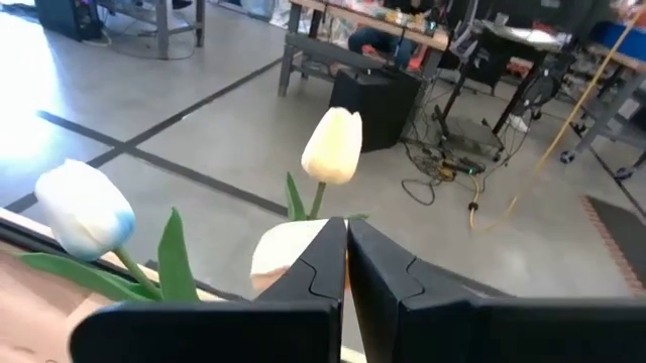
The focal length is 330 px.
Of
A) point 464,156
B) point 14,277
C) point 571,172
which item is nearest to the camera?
point 14,277

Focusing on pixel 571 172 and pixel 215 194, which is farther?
pixel 571 172

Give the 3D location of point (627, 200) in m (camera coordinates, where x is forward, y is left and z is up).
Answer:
(2.788, -2.633, -0.190)

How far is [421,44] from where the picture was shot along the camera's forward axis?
248.6 centimetres

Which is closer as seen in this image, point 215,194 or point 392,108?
point 215,194

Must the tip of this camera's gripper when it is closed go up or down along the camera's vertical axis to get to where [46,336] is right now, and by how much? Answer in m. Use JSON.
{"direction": "down", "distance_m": 0.152}

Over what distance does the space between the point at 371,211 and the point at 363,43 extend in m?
1.539

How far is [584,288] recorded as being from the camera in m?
1.828

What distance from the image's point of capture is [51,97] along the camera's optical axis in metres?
2.127

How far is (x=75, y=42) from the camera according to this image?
282.3 cm

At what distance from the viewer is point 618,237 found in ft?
7.585

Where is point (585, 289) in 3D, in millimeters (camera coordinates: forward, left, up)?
(1830, -1496, -631)

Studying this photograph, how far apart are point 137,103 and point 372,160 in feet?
5.655

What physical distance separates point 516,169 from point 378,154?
4.252ft

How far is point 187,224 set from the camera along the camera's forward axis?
1.575 meters

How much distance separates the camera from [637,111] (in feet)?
10.585

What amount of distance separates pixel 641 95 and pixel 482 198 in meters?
2.319

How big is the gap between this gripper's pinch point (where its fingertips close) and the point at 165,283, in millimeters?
108

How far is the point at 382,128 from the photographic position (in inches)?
94.48

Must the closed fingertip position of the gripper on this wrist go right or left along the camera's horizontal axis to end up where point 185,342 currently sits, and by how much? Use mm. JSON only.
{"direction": "left", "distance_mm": 25}

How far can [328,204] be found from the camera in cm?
194.2

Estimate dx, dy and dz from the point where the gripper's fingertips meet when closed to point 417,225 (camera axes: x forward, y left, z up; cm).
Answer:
(185.3, -56.6, -26.4)

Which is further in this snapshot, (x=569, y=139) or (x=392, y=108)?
(x=569, y=139)

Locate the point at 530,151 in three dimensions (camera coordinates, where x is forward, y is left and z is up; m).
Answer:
(3.161, -2.035, 0.257)

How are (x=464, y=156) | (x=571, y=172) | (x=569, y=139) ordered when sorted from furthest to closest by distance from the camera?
(x=569, y=139)
(x=571, y=172)
(x=464, y=156)

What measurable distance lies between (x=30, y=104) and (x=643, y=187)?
16.409 ft

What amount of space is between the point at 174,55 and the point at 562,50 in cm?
318.3
